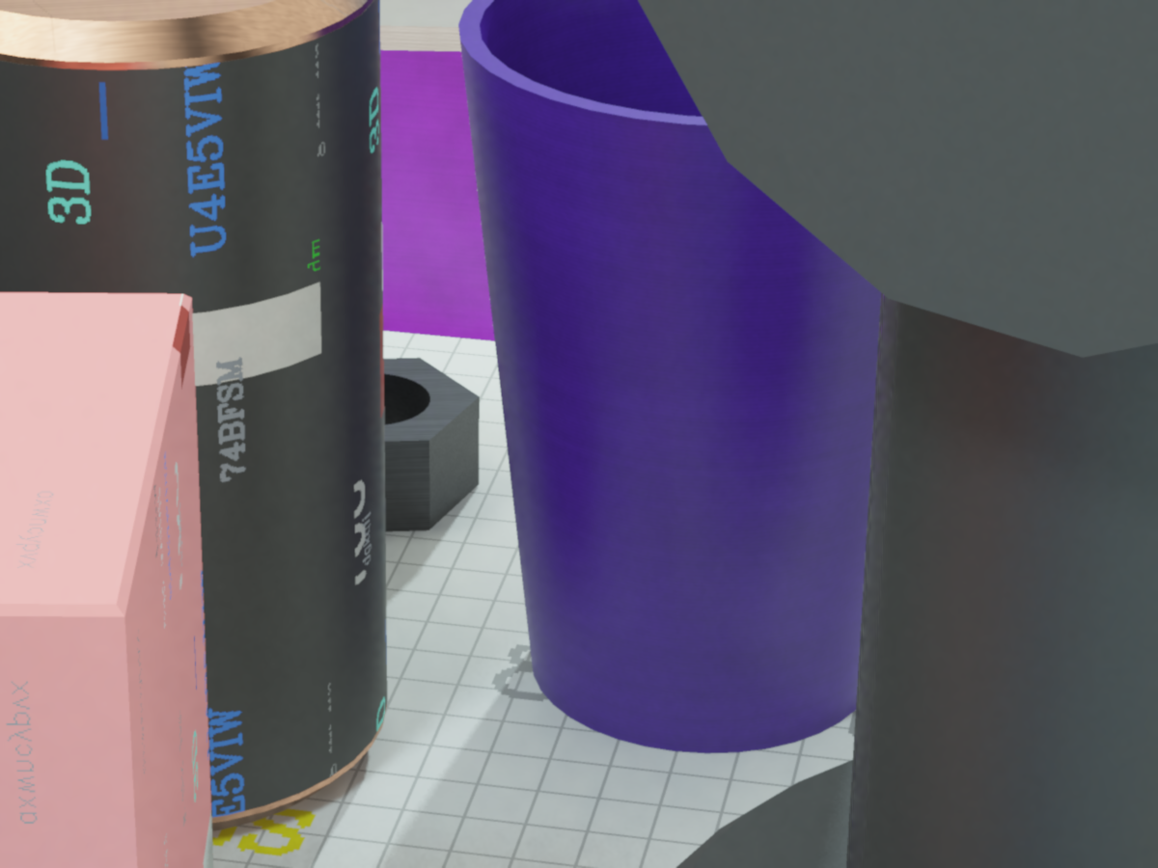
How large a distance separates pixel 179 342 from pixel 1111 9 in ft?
0.350

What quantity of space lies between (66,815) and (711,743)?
0.682 ft

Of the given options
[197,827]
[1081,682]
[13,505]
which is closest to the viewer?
[13,505]

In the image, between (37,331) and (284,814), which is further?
(284,814)

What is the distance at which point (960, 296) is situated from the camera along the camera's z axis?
0.314 metres

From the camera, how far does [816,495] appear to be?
19.06 inches

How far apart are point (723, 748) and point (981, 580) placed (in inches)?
6.51

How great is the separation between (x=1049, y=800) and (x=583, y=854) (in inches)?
5.59

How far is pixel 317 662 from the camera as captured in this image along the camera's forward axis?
0.478 m

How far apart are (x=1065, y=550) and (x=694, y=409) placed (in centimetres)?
14.1

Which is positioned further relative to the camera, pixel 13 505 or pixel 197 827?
pixel 197 827

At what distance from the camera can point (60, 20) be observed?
1.407 feet

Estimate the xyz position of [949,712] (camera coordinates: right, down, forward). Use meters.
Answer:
(0.039, 0.029, 0.354)

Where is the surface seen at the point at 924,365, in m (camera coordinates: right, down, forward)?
(0.035, -0.007, 0.345)

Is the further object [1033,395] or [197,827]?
[197,827]

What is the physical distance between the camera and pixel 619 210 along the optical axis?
1.507 feet

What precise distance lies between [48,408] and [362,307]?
134 millimetres

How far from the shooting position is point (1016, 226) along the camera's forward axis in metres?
0.307

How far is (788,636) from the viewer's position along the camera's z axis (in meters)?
0.496

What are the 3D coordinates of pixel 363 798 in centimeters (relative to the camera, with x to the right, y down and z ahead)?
(-3.1, 5.3, 49.3)

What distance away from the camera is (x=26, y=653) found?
300mm

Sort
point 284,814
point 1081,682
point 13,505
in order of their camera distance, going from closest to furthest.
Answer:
point 13,505 → point 1081,682 → point 284,814

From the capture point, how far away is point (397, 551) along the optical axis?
0.560 m
